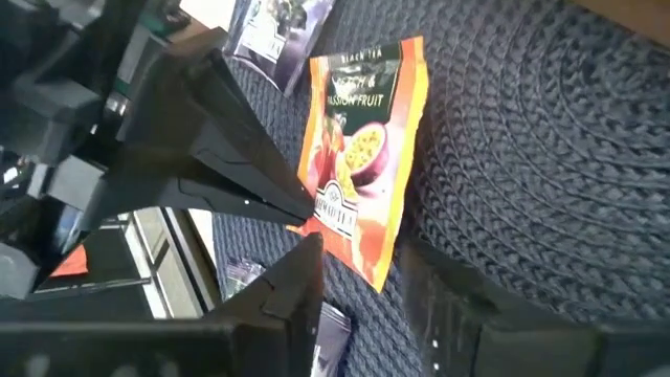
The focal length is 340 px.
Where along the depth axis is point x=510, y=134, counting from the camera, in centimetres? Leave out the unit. 9.9
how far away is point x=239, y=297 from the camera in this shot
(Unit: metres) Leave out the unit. 0.062
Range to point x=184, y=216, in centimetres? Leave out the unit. 23.0
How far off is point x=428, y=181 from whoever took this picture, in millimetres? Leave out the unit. 115
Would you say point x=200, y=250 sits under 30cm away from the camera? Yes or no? Yes.
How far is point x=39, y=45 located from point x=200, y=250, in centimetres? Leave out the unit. 14.8
